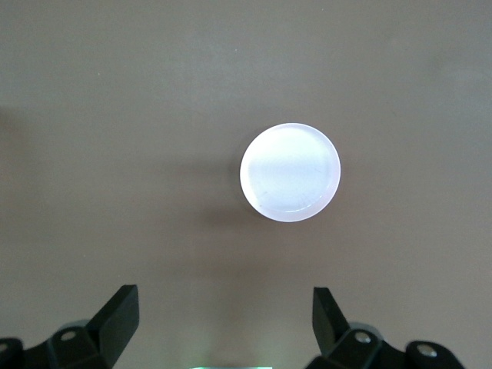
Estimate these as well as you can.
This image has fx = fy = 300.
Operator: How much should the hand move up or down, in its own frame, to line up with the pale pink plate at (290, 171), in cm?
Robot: up by 4 centimetres
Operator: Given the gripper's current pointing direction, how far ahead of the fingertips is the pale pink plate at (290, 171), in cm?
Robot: around 40 centimetres
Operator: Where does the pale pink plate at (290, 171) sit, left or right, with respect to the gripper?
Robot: right
